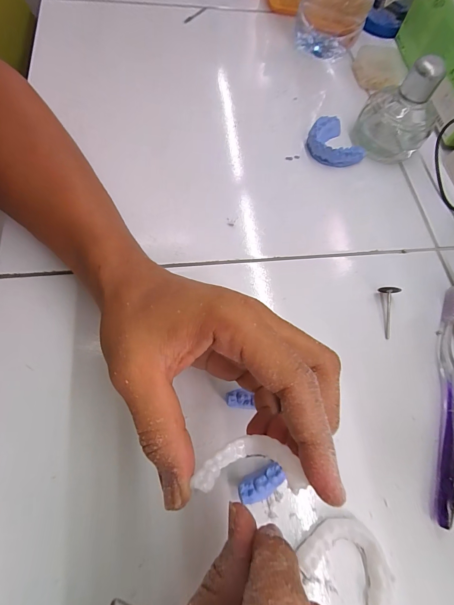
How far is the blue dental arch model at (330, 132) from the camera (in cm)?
32.4
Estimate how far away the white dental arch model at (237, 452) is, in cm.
14.4
